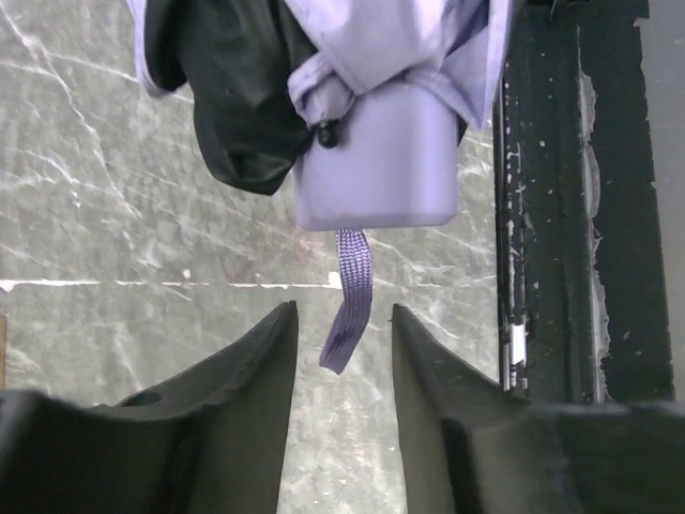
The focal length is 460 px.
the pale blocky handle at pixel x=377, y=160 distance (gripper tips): 3 inches
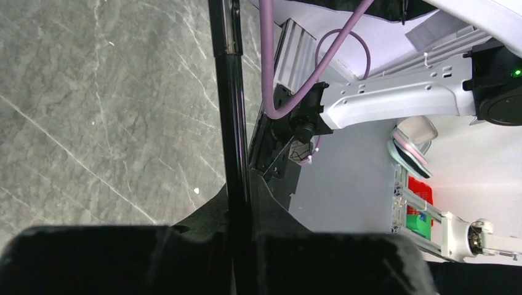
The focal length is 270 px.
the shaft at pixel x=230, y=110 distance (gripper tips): 3 inches
